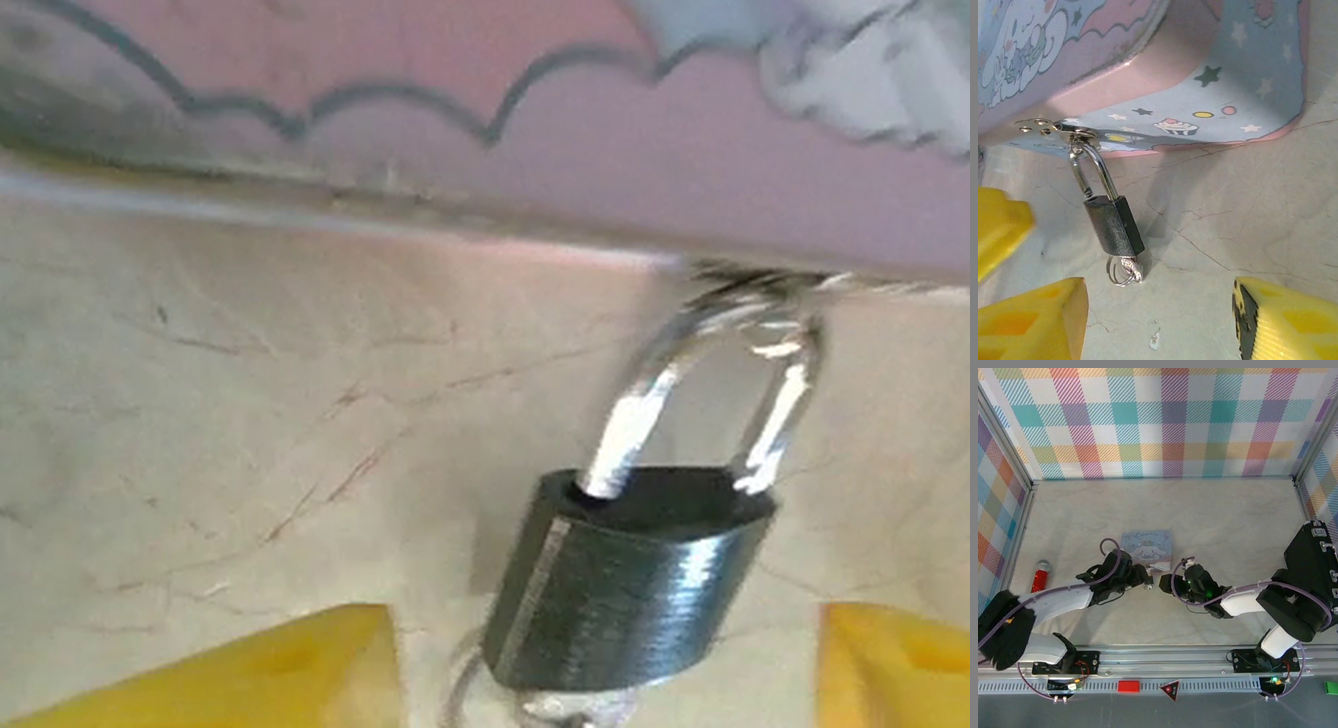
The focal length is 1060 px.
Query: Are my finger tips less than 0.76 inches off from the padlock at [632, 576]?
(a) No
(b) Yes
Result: a
